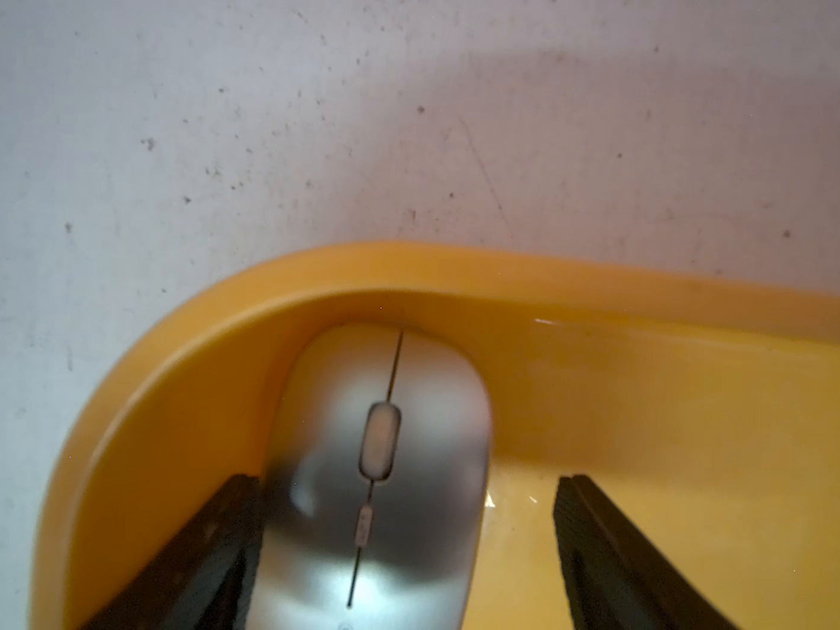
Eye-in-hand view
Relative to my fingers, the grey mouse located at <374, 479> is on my left.
